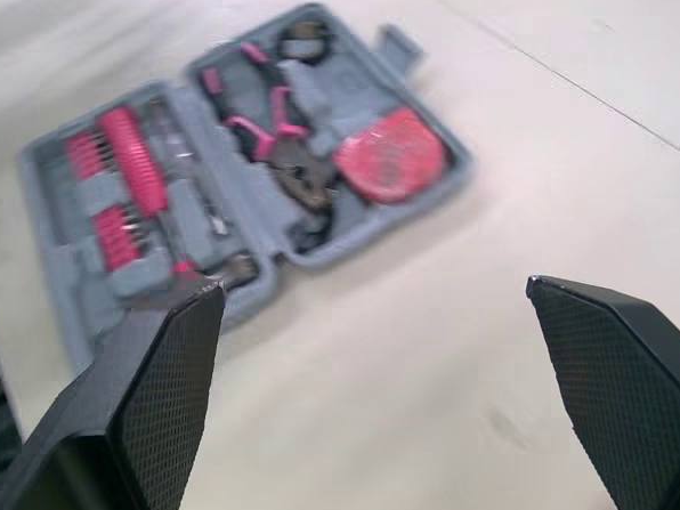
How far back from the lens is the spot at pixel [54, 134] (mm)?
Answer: 317
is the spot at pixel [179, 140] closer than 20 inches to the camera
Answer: yes
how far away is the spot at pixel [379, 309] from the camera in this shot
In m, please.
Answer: 0.246
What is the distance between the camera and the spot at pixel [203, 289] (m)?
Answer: 0.090
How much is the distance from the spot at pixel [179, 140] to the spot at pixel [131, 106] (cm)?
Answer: 5.5
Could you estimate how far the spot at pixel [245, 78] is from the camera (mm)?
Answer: 327
